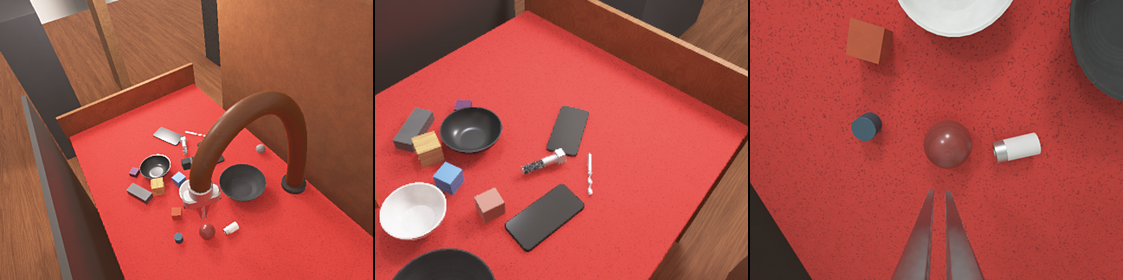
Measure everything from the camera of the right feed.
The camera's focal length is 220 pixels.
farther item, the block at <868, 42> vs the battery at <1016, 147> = battery
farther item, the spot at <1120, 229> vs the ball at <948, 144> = spot at <1120, 229>
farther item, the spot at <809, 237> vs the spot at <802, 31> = spot at <809, 237>
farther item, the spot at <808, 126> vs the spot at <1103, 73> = spot at <808, 126>
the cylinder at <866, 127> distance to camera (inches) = 10
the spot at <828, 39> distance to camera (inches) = 10
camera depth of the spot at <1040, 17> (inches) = 9
